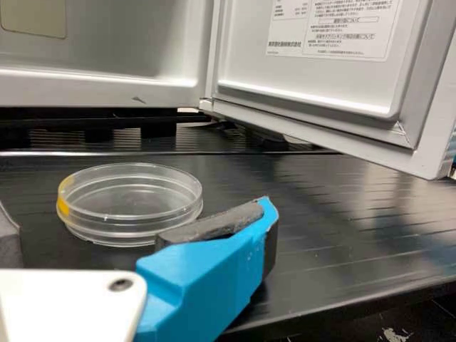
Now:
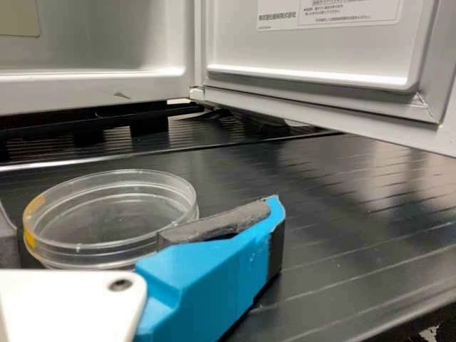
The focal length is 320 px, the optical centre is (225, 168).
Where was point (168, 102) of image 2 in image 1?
[178, 110]
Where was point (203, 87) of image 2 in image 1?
[212, 100]
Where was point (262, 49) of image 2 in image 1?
[269, 71]
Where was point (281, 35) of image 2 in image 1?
[287, 61]
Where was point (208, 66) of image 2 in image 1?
[219, 81]
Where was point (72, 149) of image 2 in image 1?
[89, 144]
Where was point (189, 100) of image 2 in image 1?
[197, 110]
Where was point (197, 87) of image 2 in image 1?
[207, 99]
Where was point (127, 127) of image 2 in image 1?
[138, 129]
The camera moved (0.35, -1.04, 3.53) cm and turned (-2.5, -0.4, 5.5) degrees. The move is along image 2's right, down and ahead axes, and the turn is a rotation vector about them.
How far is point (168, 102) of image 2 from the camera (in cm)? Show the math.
Same point in image 1: (178, 110)
Lens distortion: small
With the camera's turn undone = (178, 110) rotated by (2.5, 0.4, -5.5) degrees = (174, 100)
Shift in x = 174 - 168 = 6 px, too small to triangulate
Depth by eye: about 45.9 cm
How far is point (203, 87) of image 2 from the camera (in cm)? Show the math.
Same point in image 1: (212, 100)
Lens distortion: small
With the camera's turn undone = (212, 100) rotated by (2.5, 0.4, -5.5) degrees = (207, 87)
Shift in x = 207 - 203 = 4 px, too small to triangulate
Depth by eye: about 45.3 cm
